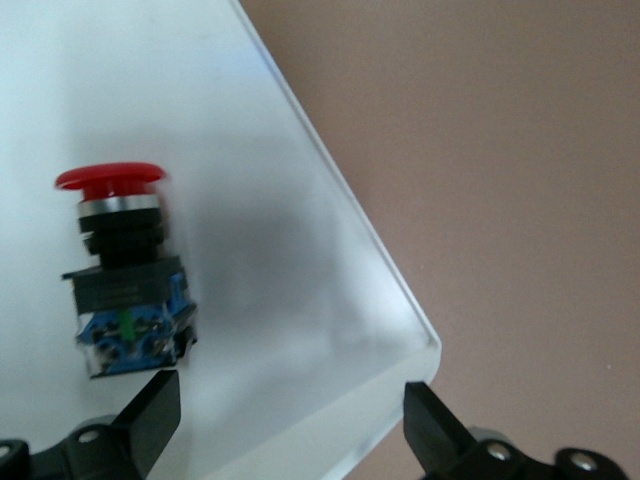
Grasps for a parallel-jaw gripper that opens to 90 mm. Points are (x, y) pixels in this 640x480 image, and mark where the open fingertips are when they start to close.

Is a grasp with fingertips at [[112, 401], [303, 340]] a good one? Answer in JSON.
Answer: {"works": false, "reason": "misses"}

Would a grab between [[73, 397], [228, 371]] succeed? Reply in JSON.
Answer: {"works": false, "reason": "slips"}

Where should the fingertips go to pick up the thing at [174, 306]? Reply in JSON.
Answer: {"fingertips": [[54, 280], [209, 253]]}

